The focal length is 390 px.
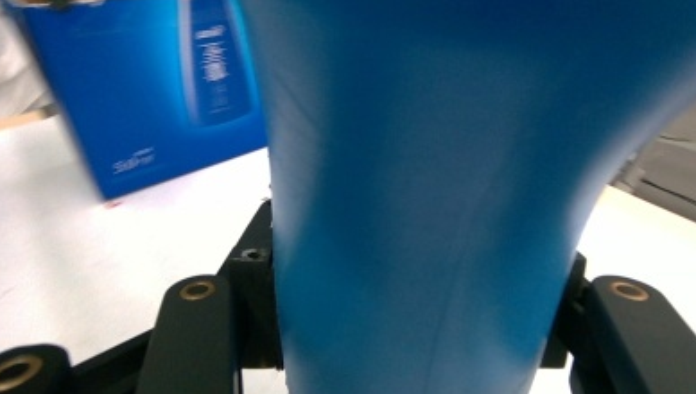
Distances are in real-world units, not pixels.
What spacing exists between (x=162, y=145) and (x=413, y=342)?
1.177 feet

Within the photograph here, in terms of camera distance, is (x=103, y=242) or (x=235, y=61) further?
(x=235, y=61)

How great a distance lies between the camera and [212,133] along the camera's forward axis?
1.284 ft

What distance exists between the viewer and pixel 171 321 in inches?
2.55

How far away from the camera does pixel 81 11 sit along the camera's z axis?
279 millimetres

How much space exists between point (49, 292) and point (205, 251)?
0.350 ft

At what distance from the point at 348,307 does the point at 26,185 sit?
43.6cm

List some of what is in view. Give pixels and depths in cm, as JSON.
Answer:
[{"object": "blue bottle", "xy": [420, 192], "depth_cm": 5.1}, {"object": "blue box", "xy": [167, 85], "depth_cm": 34.1}]

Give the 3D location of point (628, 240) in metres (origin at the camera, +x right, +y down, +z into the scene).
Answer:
(0.248, 0.039, 0.340)

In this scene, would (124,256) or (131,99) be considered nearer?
(124,256)

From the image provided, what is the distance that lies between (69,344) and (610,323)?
29.2 cm

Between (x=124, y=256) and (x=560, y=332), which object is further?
(x=124, y=256)

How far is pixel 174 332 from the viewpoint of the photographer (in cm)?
6.2

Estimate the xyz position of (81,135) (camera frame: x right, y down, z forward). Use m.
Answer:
(-0.217, -0.050, 0.317)

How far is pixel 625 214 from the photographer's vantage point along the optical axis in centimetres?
37.2

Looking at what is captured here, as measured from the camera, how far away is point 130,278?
287 millimetres

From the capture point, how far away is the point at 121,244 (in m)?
0.314

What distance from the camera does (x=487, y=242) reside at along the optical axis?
55 mm
